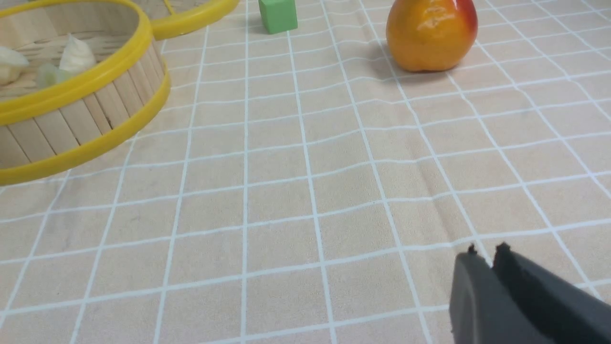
The camera is separated from the steamer near (72, 120) by 33.5 cm.
The z-distance from the camera to the surface at (212, 147) is 35.5 cm.
The range from the camera to the surface at (124, 90) is 35.8 cm.
Relative to the camera, the surface at (147, 59) sits at a depth of 37.9 cm.
